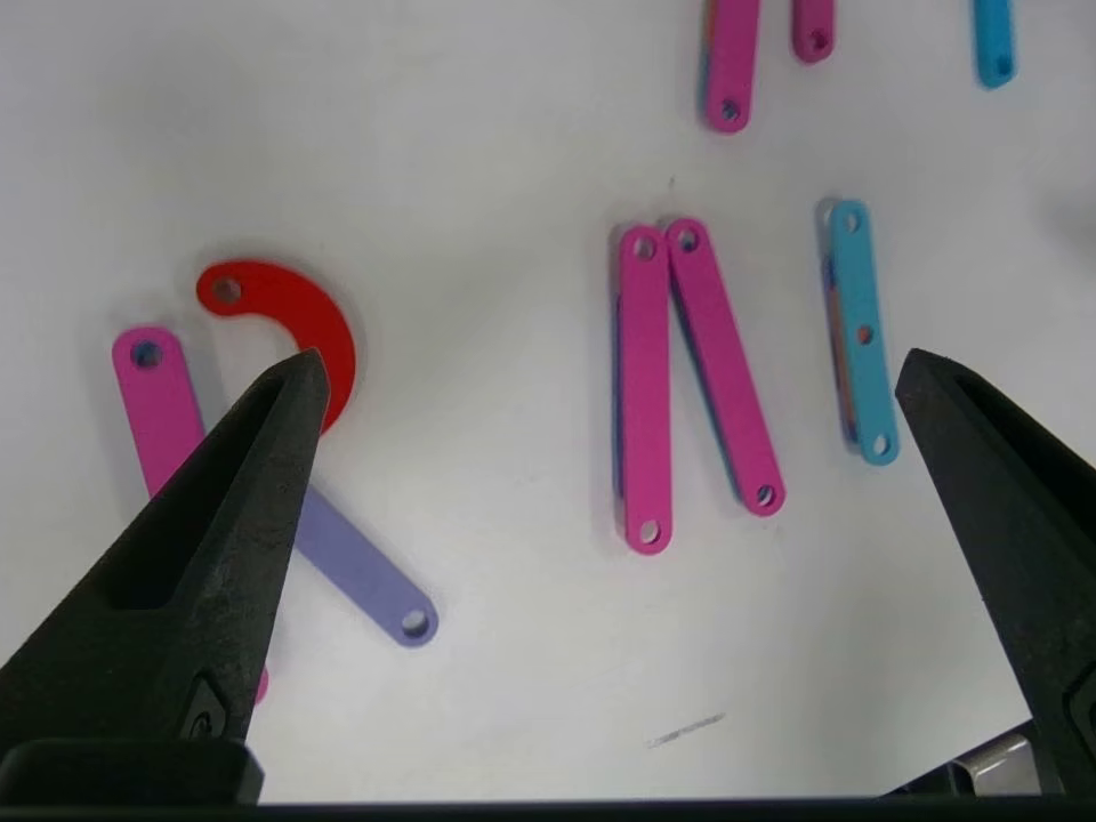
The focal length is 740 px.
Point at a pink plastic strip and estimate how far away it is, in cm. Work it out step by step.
Position in the image: (692, 255)
Endpoints: (680, 221), (767, 515)
Size in pixels = √((767 − 680)² + (515 − 221)²) = 307 px
Physical size ≈ 12.9 cm
Distance from the camera = focal length × physical size / size in pixels = 740 × 12.9 / 307 = 31.1 cm
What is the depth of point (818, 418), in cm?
33.2
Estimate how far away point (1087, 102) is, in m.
0.382
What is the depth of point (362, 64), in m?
0.262
